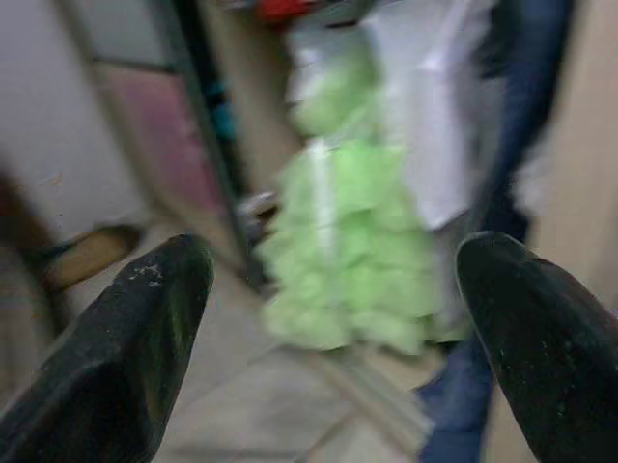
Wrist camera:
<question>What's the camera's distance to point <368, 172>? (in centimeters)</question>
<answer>67.6cm</answer>
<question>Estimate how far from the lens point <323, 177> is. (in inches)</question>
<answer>27.0in</answer>
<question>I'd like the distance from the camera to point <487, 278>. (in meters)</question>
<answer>0.086m</answer>
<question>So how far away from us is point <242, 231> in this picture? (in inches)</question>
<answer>39.0in</answer>
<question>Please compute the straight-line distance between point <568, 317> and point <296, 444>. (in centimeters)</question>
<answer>88.1cm</answer>
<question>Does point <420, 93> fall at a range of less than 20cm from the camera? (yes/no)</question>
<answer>no</answer>
